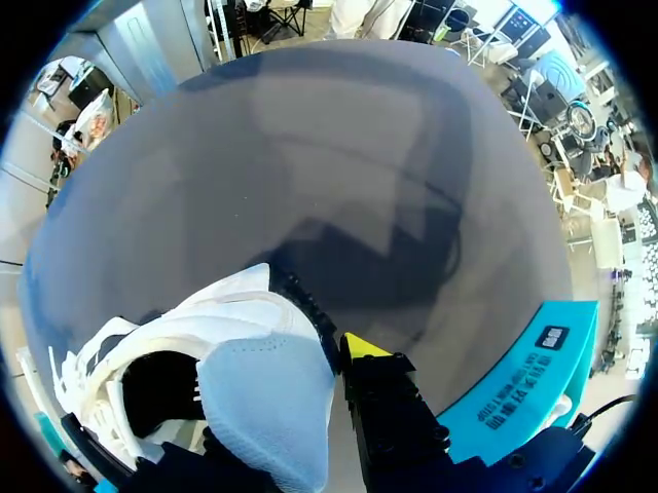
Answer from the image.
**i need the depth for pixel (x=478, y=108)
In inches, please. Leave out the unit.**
11.6

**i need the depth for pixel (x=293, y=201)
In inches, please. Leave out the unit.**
8.7

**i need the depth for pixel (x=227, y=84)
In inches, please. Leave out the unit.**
9.0

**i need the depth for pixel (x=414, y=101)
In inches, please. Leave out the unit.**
10.5

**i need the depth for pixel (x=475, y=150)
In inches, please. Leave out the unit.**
10.6

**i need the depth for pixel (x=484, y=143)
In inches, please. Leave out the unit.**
10.9

